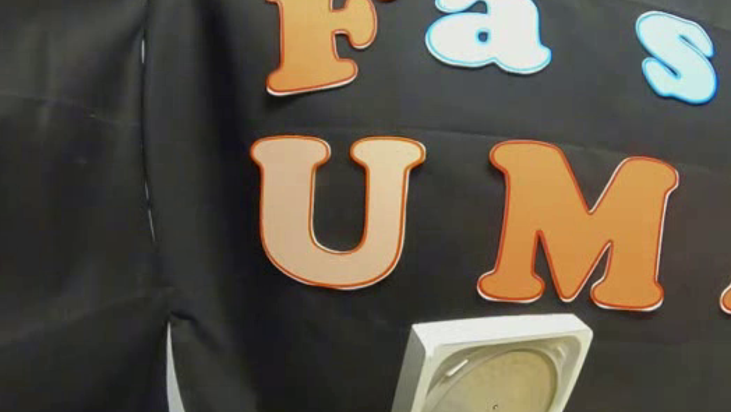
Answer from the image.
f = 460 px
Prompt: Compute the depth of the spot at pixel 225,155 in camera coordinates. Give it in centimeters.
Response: Around 92.5 centimeters

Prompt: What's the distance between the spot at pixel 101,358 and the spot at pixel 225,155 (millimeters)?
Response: Around 533 millimeters

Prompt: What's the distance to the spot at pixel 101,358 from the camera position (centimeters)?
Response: Around 64.8 centimeters

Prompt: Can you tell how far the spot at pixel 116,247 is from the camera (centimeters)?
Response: Around 76.5 centimeters

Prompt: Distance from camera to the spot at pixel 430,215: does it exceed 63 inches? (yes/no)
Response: No

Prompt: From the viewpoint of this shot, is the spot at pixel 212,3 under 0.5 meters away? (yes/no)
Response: No

